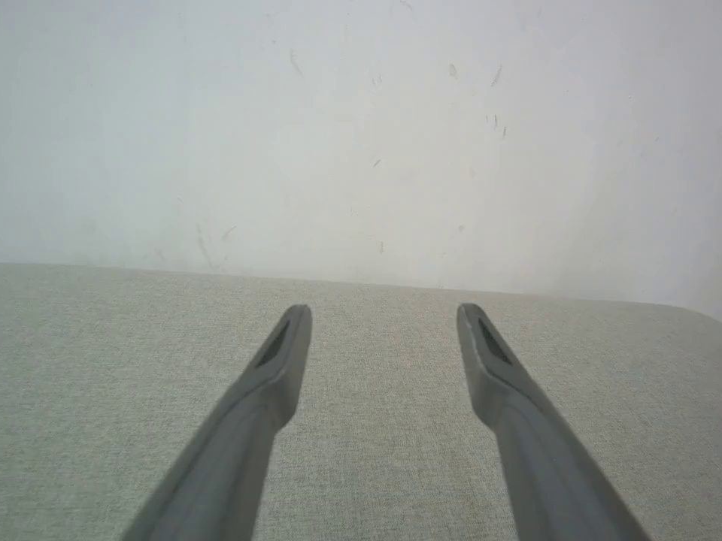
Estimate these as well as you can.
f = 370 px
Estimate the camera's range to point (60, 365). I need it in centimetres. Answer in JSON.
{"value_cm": 26.6}
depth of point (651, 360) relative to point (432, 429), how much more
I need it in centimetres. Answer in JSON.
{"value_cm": 11.4}
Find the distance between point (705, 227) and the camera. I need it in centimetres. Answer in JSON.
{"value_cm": 63.6}
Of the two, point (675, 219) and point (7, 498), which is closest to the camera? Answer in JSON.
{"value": "point (7, 498)"}
